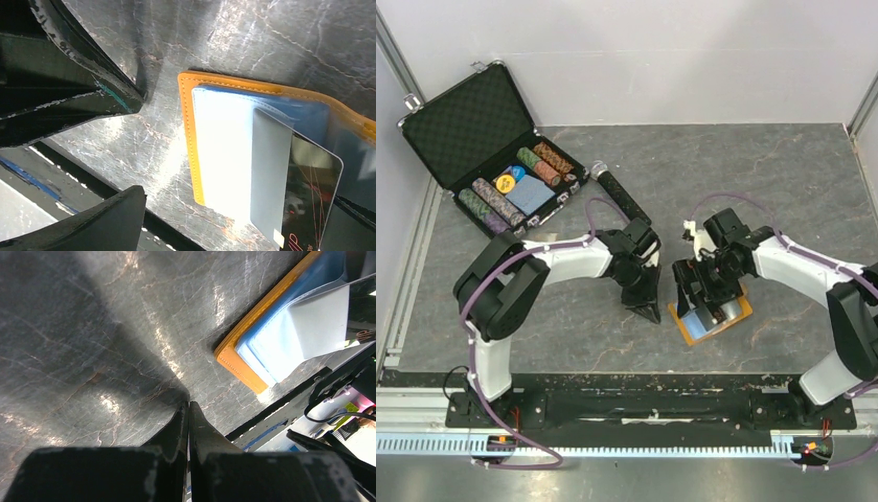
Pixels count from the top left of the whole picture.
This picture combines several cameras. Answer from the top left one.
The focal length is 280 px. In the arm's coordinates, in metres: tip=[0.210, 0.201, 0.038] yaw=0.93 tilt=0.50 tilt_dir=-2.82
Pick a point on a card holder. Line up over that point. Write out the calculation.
Card holder: at (189, 130)
Going straight down, the gripper lands at: (244, 166)
Offset right in the picture ~ -0.040 m
Offset up in the picture ~ 0.013 m
Picture right, in the arm's axes = (cos(yaw), sin(yaw)) = (cos(0.93), sin(0.93)) = (0.598, 0.802)
Picture up, in the arm's axes = (-sin(yaw), cos(yaw)) = (-0.802, 0.598)
Move = offset right * picture right + offset up * picture up = -0.040 * (0.598, 0.802) + 0.013 * (-0.802, 0.598) = (-0.034, -0.024) m
New position = tip + move = (0.210, 0.201) + (-0.034, -0.024) = (0.176, 0.177) m
Distance to move = sqrt((-0.034)**2 + (-0.024)**2) = 0.042 m
Lined up to begin with (within 0.02 m)? 0.042 >= 0.02, so no
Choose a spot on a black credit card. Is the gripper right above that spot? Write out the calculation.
Black credit card: at (311, 197)
Going straight down, the gripper lands at: (244, 166)
Offset right in the picture ~ 0.042 m
Offset up in the picture ~ 0.014 m (as if seen from straight overhead; perspective puts the point's pixel below the landing spot)
Picture right, in the arm's axes = (cos(yaw), sin(yaw)) = (cos(0.93), sin(0.93)) = (0.598, 0.802)
Picture up, in the arm's axes = (-sin(yaw), cos(yaw)) = (-0.802, 0.598)
Move = offset right * picture right + offset up * picture up = 0.042 * (0.598, 0.802) + 0.014 * (-0.802, 0.598) = (0.014, 0.042) m
New position = tip + move = (0.210, 0.201) + (0.014, 0.042) = (0.224, 0.243) m
Distance to move = sqrt(0.014**2 + 0.042**2) = 0.044 m
Lined up (within 0.02 m)? 0.044 >= 0.02, so no
